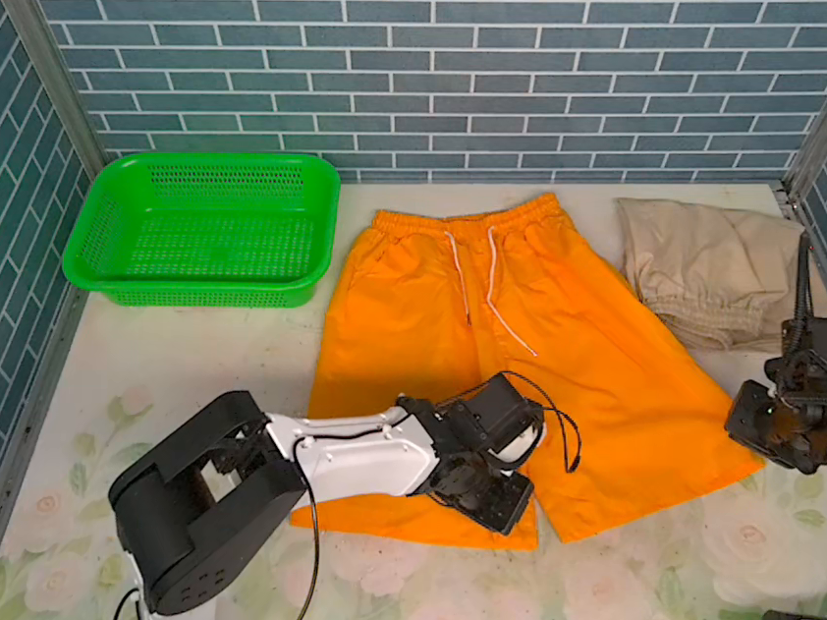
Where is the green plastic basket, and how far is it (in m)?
(167, 230), 1.182 m
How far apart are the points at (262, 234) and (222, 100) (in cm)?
22.3
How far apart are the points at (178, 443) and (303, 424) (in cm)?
9.1
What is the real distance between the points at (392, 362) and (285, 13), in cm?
52.2
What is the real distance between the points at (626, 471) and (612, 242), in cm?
39.3
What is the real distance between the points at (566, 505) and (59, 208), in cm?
87.9
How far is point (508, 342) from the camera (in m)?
1.020
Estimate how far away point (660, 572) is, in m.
0.839
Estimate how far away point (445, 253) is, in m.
1.127
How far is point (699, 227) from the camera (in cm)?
115.0
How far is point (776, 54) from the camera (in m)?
1.089
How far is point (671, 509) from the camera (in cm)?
88.5
